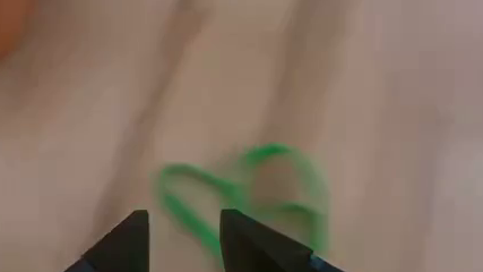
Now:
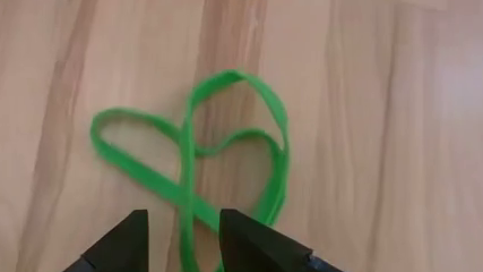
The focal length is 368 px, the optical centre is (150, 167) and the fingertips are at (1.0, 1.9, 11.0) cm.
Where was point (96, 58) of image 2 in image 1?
[171, 117]
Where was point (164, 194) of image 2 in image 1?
[209, 242]
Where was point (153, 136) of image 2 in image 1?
[208, 191]
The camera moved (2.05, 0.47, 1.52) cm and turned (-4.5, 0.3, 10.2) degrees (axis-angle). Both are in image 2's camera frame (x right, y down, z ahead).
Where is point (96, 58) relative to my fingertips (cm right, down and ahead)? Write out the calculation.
Same point in image 1: (171, 117)
Lens distortion: small
Without the rotation = (171, 117) rotated by (4.5, -0.3, -10.2) degrees = (157, 85)
Parallax in x = 157 - 96 = 61 px
Pixels from centre = 157 - 150 = 7 px
Depth = (focal length * move right - pixels from centre * move ahead) / parallax = (368 * 2.05 - 7 * 1.52) / 61 = (754.4 - 10.64) / 61 = 743.76 / 61 = 12.2 cm
Right of the camera = (x - centre x) * depth / focal length = (96 - 150) * 12.2 / 368 = -1.8 cm
Down from the camera = (y - centre y) * depth / focal length = (58 - 167) * 12.2 / 368 = -3.6 cm
Offset = (right, down, depth) - fingertips = (-1.8, -3.6, 12.2) - (1.0, 1.9, 11.0) = (-2.8, -5.5, 1.2) cm
Would closing now pinch that exact spot? no
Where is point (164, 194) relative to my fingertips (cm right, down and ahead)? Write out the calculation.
Same point in image 1: (209, 242)
Lens distortion: small
Without the rotation = (209, 242) rotated by (4.5, -0.3, -10.2) degrees = (216, 201)
Parallax in x = 216 - 164 = 52 px
Pixels from centre = 216 - 150 = 66 px
Depth = (focal length * move right - pixels from centre * move ahead) / parallax = (368 * 2.05 - 66 * 1.52) / 52 = (754.4 - 100.32) / 52 = 654.08 / 52 = 12.6 cm
Right of the camera = (x - centre x) * depth / focal length = (164 - 150) * 12.6 / 368 = 0.5 cm
Down from the camera = (y - centre y) * depth / focal length = (194 - 167) * 12.6 / 368 = 0.9 cm
Offset = (right, down, depth) - fingertips = (0.5, 0.9, 12.6) - (1.0, 1.9, 11.0) = (-0.5, -1.0, 1.6) cm
Would closing now pinch that exact spot? no
